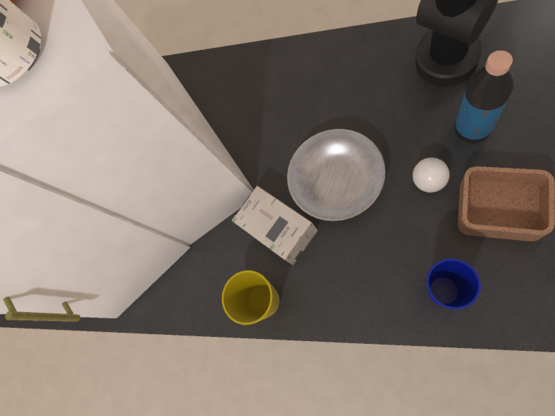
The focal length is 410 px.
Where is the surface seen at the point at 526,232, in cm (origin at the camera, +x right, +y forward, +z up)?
(37.1, 60.3, -3.7)

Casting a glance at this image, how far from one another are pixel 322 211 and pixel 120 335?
139.4 centimetres

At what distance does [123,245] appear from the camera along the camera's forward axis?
0.640 m

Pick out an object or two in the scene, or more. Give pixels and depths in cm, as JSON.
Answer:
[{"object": "tray", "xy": [506, 203], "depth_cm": 66.4}, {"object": "ball", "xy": [431, 175], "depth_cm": 65.6}, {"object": "cup", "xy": [453, 283], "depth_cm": 65.0}, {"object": "bowl", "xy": [336, 175], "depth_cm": 75.4}]

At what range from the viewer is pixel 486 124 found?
0.643m

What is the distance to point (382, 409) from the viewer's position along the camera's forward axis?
1415mm

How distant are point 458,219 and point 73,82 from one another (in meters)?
0.585

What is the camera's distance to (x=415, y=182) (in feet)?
2.234

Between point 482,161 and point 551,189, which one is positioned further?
point 482,161

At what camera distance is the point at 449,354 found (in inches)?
55.38

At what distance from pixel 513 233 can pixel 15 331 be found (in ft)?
6.953

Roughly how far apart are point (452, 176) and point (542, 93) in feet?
0.692

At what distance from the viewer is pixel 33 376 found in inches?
71.43

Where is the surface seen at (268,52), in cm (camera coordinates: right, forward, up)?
(-1.9, 87.8, 33.7)

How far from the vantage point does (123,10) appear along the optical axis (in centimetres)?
231.8

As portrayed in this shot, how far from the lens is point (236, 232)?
0.780 metres

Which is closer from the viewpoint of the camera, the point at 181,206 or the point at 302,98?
the point at 181,206

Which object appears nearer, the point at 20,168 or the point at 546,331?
the point at 20,168
